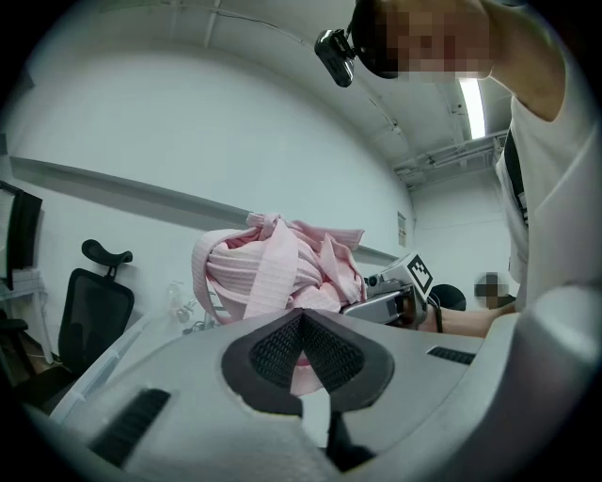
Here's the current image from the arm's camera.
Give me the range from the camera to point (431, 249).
approximately 199 cm

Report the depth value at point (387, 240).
approximately 166 cm

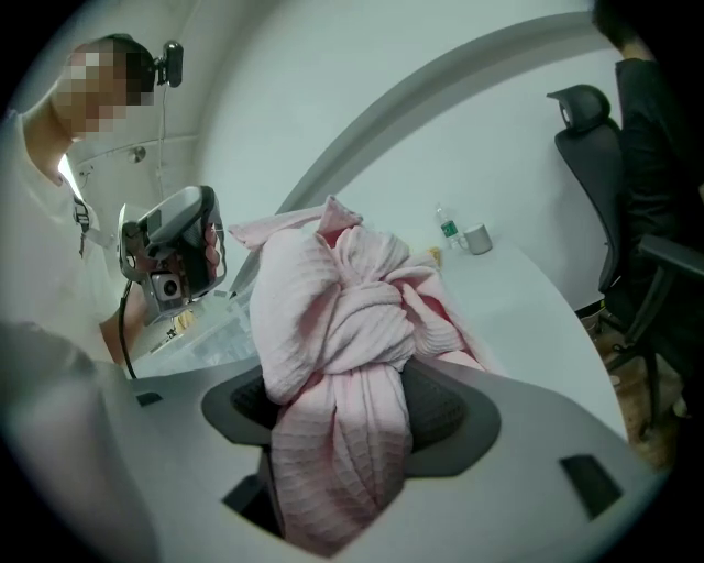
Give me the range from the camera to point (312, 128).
approximately 67 cm

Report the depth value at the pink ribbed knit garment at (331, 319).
approximately 7 cm

